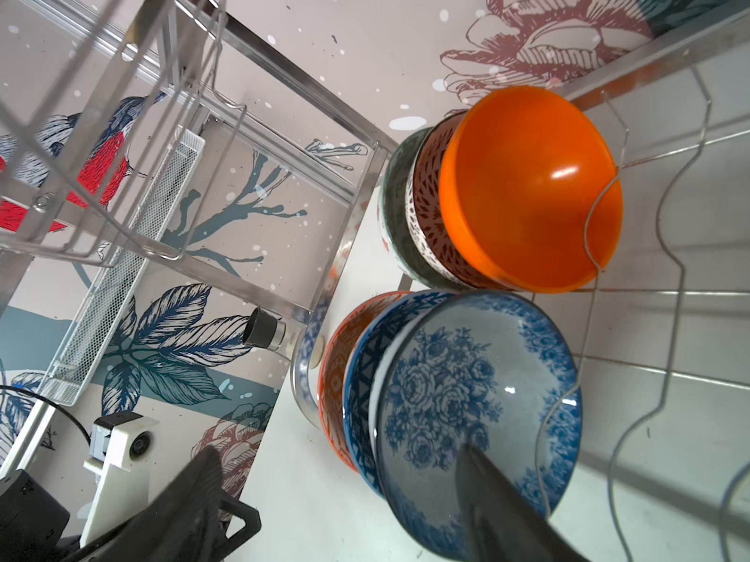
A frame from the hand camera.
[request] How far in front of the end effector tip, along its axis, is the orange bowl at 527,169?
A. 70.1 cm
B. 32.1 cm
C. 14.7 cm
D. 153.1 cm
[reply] C. 14.7 cm
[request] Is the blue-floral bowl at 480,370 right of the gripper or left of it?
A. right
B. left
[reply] A. right
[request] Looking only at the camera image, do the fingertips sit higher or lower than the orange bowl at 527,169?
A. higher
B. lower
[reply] B. lower
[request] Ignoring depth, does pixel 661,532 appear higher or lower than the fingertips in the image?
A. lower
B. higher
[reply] A. lower
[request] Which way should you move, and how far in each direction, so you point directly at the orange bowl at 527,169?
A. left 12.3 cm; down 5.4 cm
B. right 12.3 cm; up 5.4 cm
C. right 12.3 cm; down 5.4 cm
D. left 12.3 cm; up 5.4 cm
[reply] B. right 12.3 cm; up 5.4 cm
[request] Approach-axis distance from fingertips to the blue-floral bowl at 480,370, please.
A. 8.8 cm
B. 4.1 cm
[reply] A. 8.8 cm
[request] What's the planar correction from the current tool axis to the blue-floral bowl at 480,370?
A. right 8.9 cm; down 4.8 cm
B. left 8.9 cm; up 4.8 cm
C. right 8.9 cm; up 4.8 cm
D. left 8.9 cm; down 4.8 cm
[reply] A. right 8.9 cm; down 4.8 cm
